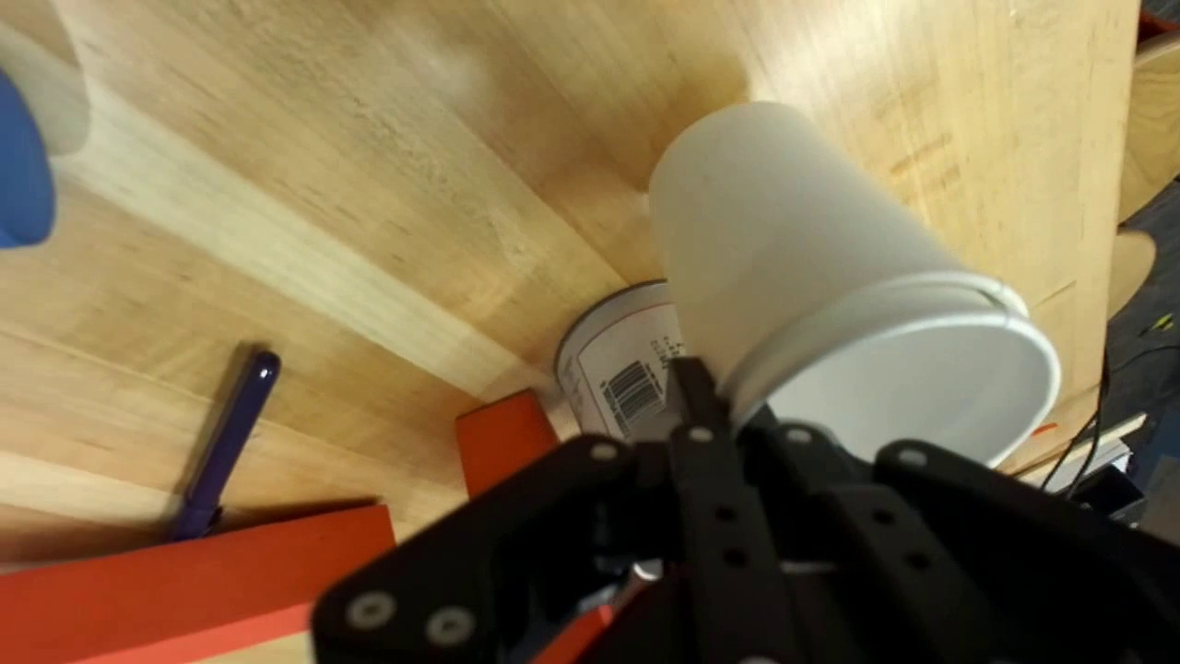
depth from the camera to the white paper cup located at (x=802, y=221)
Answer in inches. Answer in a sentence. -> The camera is separated from the white paper cup located at (x=802, y=221) by 6 inches.
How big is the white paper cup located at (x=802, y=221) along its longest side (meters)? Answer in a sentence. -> The longest visible dimension of the white paper cup located at (x=802, y=221) is 0.13 meters.
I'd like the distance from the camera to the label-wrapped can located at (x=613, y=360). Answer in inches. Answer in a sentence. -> The distance from the camera to the label-wrapped can located at (x=613, y=360) is 10 inches.
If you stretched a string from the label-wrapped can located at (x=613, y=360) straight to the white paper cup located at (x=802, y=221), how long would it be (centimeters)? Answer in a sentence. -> The distance from the label-wrapped can located at (x=613, y=360) to the white paper cup located at (x=802, y=221) is 10 centimeters.
